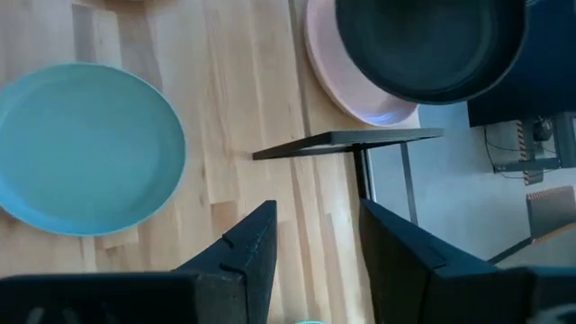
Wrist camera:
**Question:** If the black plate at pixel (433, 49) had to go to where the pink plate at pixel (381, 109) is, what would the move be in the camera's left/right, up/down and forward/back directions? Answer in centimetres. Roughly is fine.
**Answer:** 4 cm left, then 6 cm down, then 5 cm forward

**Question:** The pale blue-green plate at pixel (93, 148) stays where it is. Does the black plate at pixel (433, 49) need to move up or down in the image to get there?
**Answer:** down

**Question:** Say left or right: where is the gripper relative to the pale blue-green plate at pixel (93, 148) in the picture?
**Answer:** right

